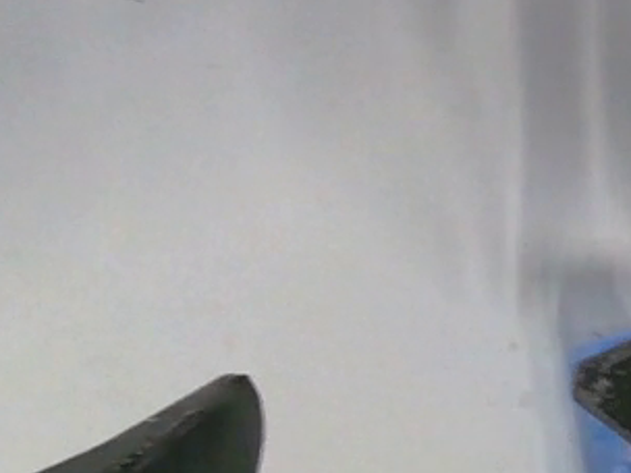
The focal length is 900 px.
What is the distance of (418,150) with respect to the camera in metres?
0.271

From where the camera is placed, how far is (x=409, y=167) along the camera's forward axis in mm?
269

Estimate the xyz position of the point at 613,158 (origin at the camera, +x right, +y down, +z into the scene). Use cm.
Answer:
(10.3, -2.8, 30.1)

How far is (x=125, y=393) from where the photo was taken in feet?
0.747

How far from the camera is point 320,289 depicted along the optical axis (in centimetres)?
25.1

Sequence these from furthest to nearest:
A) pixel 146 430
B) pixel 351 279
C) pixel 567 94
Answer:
pixel 567 94, pixel 351 279, pixel 146 430

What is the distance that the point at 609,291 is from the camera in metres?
0.290

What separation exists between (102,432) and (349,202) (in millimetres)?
88

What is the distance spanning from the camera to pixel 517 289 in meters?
0.275

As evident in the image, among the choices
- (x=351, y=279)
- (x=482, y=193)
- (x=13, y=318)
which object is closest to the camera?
(x=13, y=318)

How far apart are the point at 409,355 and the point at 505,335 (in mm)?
34

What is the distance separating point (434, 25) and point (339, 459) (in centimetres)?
13.5

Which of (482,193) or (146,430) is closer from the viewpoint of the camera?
(146,430)

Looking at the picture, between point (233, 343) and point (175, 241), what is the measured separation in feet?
0.097

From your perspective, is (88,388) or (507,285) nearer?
(88,388)

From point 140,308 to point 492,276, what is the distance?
10.4 centimetres

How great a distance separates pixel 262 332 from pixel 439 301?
0.178 feet

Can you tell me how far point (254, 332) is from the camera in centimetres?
24.2

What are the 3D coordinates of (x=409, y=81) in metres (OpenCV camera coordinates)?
(0.029, -0.047, 0.274)

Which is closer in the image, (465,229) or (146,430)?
(146,430)

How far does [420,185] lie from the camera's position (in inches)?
10.60

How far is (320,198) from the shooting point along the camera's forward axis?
0.839 feet

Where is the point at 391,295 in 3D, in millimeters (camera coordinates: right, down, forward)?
(22, 17, 258)
